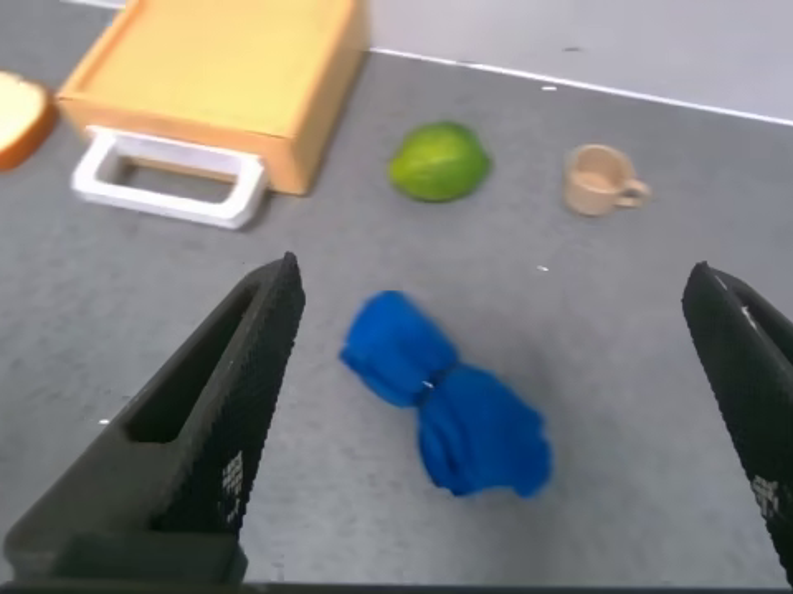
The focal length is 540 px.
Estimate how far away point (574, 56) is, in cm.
53.6
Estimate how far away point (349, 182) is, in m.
0.49
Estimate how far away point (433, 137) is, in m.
0.44
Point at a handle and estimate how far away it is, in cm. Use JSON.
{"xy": [116, 146], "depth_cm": 45.0}
